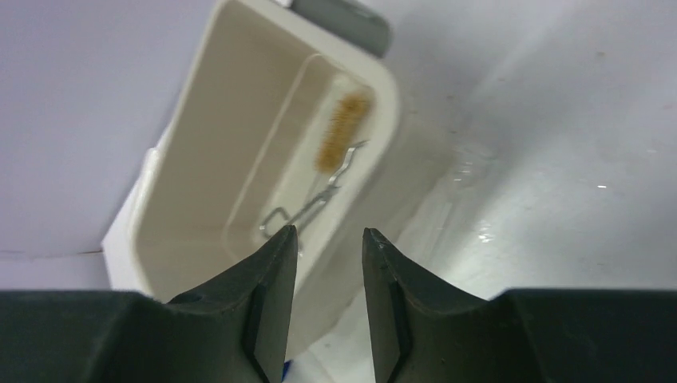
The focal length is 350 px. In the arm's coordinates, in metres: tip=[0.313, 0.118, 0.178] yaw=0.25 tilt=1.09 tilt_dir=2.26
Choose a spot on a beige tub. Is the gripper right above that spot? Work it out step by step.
Beige tub: at (199, 136)
Going straight down, the gripper lands at: (467, 223)
Gap right in the image ~ -0.214 m
Gap up in the image ~ 0.083 m
Image right, in the arm's axes = (cos(yaw), sin(yaw)) = (cos(0.25), sin(0.25)) = (0.969, 0.247)
Image up, in the arm's axes = (-sin(yaw), cos(yaw)) = (-0.247, 0.969)
Move = gap right * image right + gap up * image up = -0.214 * (0.969, 0.247) + 0.083 * (-0.247, 0.969) = (-0.228, 0.028) m
Target = tip + move = (0.313, 0.118) + (-0.228, 0.028) = (0.085, 0.146) m
Distance to move = sqrt((-0.228)**2 + 0.028**2) = 0.230 m
Lined up (within 0.02 m)? 0.230 >= 0.02, so no
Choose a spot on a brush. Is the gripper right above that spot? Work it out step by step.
Brush: at (343, 128)
Going straight down, the gripper lands at: (467, 223)
Gap right in the image ~ -0.122 m
Gap up in the image ~ 0.096 m
Image right, in the arm's axes = (cos(yaw), sin(yaw)) = (cos(0.25), sin(0.25)) = (0.969, 0.247)
Image up, in the arm's axes = (-sin(yaw), cos(yaw)) = (-0.247, 0.969)
Move = gap right * image right + gap up * image up = -0.122 * (0.969, 0.247) + 0.096 * (-0.247, 0.969) = (-0.142, 0.063) m
Target = tip + move = (0.313, 0.118) + (-0.142, 0.063) = (0.171, 0.181) m
Distance to move = sqrt((-0.142)**2 + 0.063**2) = 0.155 m
Lined up (within 0.02 m)? 0.155 >= 0.02, so no
